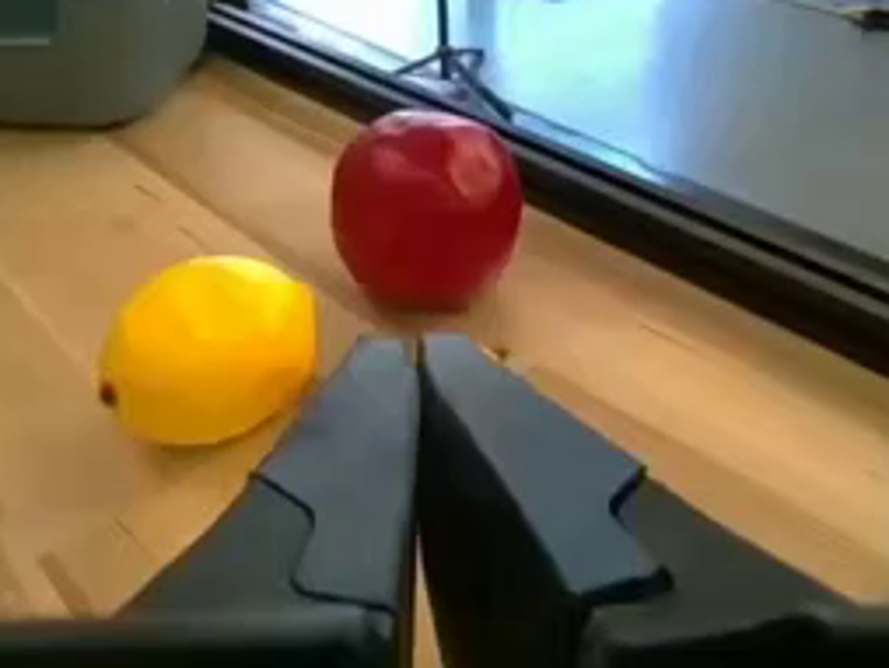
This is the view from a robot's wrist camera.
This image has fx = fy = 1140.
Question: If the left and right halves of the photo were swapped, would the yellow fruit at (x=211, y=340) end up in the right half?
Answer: Yes

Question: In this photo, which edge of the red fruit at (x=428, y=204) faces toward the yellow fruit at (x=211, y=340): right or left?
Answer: Left

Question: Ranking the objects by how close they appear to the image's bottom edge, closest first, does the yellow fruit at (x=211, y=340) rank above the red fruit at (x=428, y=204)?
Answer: Yes

